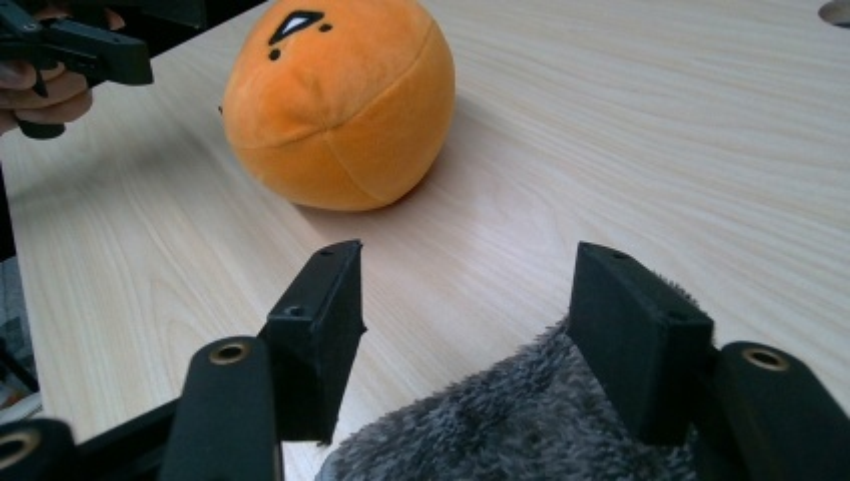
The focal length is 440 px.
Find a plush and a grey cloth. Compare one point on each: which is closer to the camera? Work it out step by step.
Plush: pixel (335, 107), depth ~ 18.8 cm
Grey cloth: pixel (522, 429), depth ~ 14.4 cm
Depths: 14.4 < 18.8
Closer: grey cloth
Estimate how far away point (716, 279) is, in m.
0.18
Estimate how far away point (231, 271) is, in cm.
24.8
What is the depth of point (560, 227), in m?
0.22
